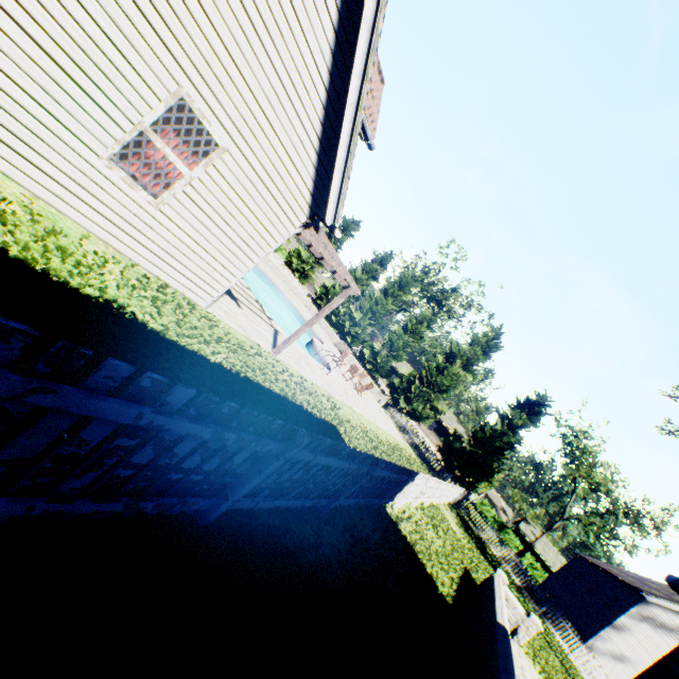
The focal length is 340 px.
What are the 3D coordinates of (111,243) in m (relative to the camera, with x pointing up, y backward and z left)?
(1.59, -5.63, 3.78)

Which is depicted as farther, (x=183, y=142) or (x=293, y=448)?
(x=183, y=142)

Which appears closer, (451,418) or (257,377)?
(257,377)

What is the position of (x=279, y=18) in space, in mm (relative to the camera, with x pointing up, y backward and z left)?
(4549, -4812, 850)

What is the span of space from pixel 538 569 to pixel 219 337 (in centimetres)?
5243

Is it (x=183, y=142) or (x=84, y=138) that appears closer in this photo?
(x=84, y=138)

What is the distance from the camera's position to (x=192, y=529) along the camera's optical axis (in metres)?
3.01

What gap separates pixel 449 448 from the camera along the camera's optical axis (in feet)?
98.8

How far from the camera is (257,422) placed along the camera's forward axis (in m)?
2.60

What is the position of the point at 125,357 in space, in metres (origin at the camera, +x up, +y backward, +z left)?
(-0.19, -3.62, 2.28)

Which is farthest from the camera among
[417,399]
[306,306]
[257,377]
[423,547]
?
[306,306]

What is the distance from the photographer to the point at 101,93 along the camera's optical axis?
438 centimetres

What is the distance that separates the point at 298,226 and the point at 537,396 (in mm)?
28620

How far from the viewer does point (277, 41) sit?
4.98 m

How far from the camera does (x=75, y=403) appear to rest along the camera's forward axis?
1550 millimetres

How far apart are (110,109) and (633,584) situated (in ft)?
118

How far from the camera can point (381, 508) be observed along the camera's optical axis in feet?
27.8

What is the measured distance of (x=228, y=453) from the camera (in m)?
2.69

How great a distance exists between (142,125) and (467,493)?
1205 inches

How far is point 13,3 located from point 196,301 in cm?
461

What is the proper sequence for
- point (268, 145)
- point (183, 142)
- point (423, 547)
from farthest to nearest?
point (423, 547) > point (268, 145) > point (183, 142)

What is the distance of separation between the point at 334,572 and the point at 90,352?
14.8 feet

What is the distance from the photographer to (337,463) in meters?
4.19
